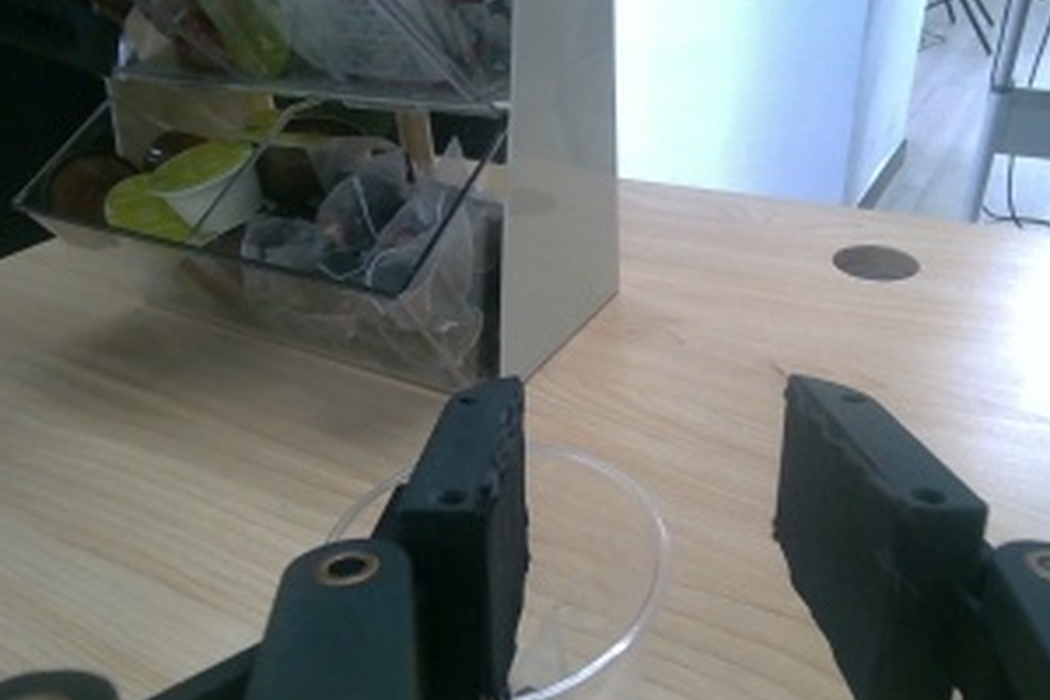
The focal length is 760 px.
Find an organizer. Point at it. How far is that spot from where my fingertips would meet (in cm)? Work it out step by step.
Where the fingertips would meet: at (650, 439), depth: about 11.2 cm
Organizer: at (376, 57), depth: about 30.7 cm
Ahead = object depth - fingertip depth = 30.7 - 11.2 = 19.5 cm
Right of the fingertips: about -9.6 cm
Down from the fingertips: about -14.3 cm
Straight-line distance = sqrt(ahead^2 + right^2 + down^2) = sqrt(19.5^2 + (-9.6)^2 + (-14.3)^2) = 26.0 cm
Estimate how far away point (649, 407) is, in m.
0.348
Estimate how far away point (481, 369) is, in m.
0.352
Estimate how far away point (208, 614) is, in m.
0.260
